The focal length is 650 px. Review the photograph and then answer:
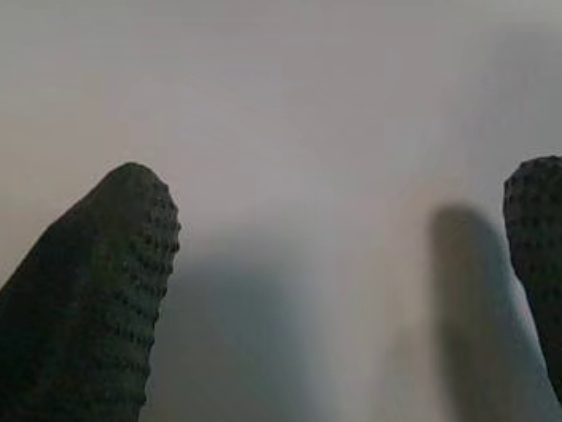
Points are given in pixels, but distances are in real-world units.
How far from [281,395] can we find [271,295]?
0.02 meters

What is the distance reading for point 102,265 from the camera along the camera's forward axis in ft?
0.23

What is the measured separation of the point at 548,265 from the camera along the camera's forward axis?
88 millimetres

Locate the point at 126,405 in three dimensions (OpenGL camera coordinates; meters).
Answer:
(-0.018, -0.022, -0.078)

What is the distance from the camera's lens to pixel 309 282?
131 mm

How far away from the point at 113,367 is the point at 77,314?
1.0cm

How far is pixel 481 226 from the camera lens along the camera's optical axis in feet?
0.47

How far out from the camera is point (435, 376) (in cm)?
12.1

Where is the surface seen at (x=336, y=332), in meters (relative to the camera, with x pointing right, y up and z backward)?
(0.011, -0.023, -0.125)

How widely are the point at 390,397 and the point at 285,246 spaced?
3.6cm

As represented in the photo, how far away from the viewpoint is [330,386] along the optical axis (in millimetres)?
119

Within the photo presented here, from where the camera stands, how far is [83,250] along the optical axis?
72 millimetres

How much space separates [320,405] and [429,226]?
0.153 ft

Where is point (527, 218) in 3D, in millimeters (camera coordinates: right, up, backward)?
(36, -1, -94)

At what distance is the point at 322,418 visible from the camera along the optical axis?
0.12m

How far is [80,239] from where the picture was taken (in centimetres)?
7.4
